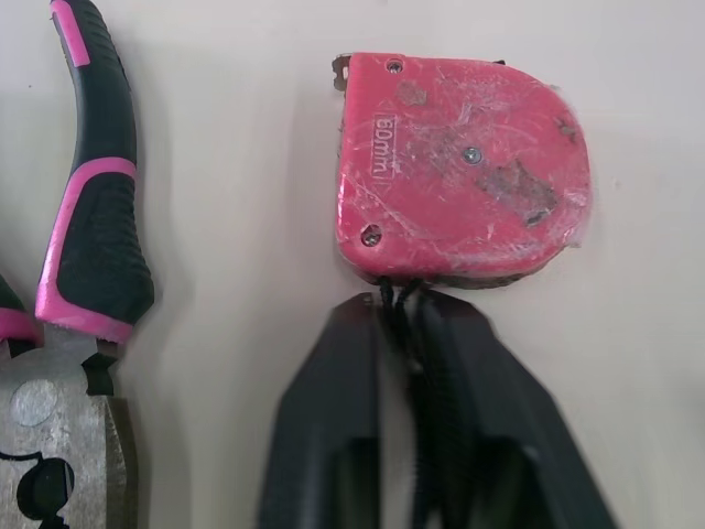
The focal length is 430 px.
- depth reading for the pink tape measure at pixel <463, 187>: 9.5 centimetres
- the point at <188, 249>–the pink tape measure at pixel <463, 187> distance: 7.0 centimetres
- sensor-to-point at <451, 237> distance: 9.1 centimetres
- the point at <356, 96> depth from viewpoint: 10.3 centimetres
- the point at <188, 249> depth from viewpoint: 11.2 centimetres
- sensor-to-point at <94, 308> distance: 9.4 centimetres
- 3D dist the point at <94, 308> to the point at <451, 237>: 7.9 centimetres
